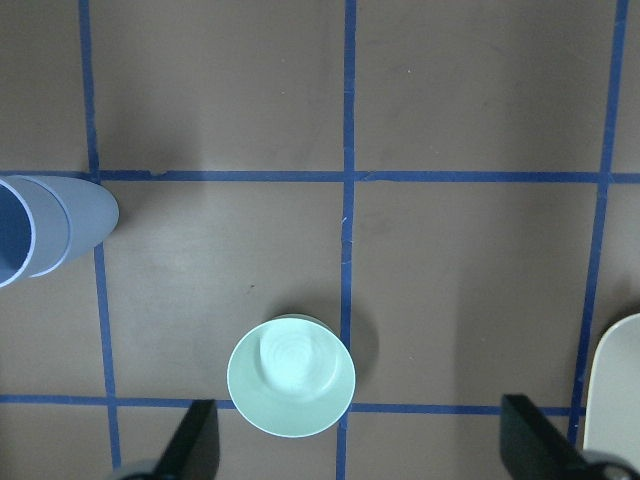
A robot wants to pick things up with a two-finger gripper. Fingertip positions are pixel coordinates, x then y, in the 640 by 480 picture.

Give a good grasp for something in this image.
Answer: [[327, 375], [362, 383]]

